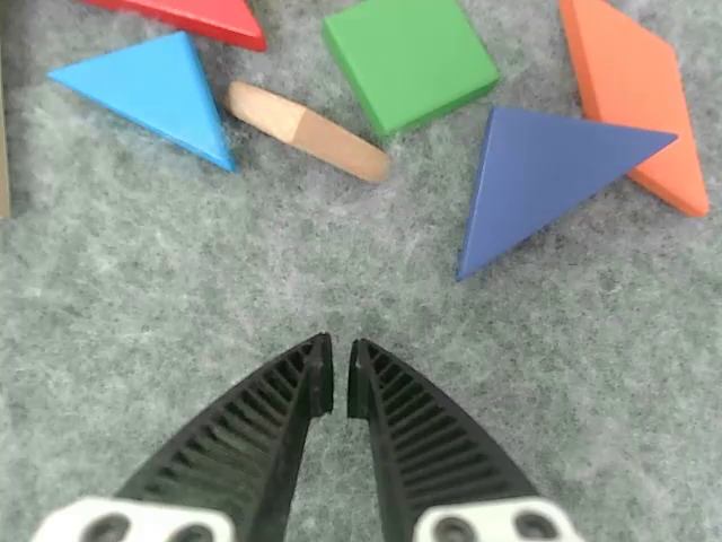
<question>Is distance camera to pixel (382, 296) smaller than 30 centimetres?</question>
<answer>Yes</answer>
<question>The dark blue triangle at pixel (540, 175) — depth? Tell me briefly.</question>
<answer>Roughly 13.5 centimetres from the viewpoint.</answer>
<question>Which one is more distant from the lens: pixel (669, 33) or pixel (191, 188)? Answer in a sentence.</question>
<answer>That would be pixel (669, 33).</answer>
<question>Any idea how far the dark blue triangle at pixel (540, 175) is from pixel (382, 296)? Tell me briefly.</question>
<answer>About 5.3 centimetres, straight-line.</answer>
